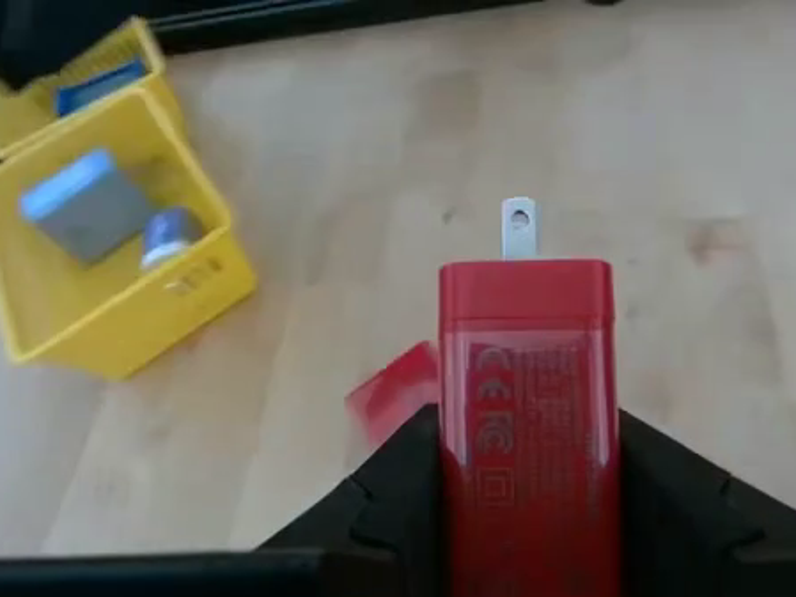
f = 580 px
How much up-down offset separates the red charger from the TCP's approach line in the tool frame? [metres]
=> up 0.013 m
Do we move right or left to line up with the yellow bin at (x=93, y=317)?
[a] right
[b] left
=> [b]
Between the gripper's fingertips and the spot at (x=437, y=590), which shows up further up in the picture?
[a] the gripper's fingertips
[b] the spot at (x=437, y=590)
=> [a]
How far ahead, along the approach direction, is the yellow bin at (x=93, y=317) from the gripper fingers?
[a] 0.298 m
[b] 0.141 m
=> [b]
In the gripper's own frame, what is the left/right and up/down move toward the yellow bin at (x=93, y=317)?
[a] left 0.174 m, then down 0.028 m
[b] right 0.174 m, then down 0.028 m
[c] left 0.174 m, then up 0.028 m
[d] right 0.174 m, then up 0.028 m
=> [a]
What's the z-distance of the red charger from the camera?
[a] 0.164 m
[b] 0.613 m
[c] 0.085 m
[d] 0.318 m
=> [c]
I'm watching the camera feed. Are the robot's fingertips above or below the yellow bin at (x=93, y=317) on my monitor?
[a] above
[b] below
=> [b]
